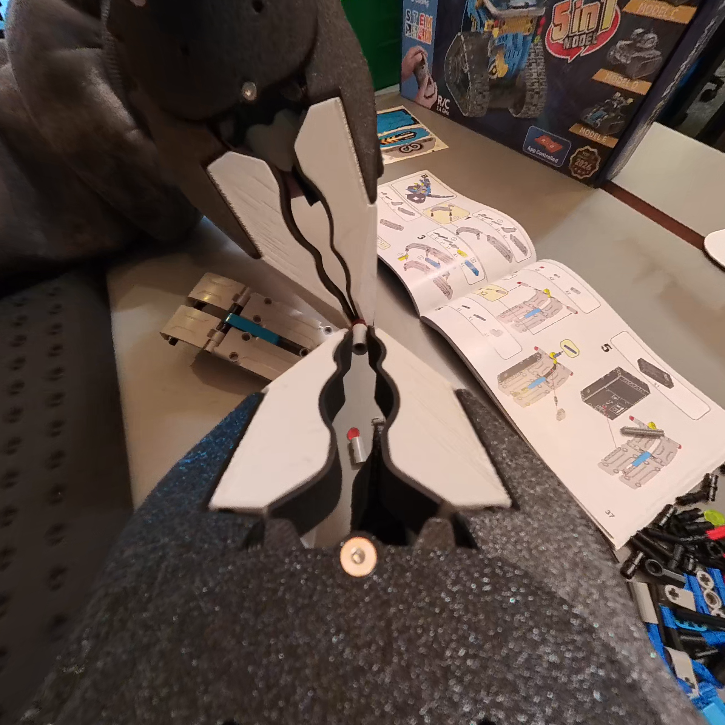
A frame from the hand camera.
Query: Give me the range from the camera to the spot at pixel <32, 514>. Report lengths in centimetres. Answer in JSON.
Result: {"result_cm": 16.4}
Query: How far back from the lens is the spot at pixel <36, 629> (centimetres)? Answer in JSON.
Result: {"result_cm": 14.0}
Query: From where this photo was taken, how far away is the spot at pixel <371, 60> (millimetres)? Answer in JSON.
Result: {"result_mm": 434}
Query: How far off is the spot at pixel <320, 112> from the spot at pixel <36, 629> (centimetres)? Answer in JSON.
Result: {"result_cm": 25.9}
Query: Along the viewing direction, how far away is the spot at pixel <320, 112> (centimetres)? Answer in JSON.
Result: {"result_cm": 12.2}
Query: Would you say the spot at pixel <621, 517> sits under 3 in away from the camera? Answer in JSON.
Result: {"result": false}
